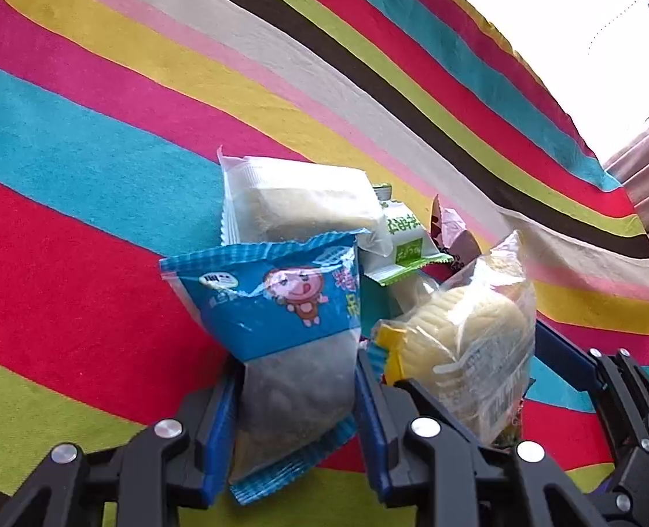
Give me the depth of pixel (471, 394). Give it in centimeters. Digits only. 11.7
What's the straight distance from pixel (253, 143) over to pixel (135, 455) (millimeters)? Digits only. 184
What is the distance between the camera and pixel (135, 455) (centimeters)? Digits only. 6.2
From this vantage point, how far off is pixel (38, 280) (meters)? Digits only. 0.103
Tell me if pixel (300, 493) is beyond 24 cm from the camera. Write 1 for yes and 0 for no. 0
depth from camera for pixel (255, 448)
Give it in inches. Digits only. 4.1
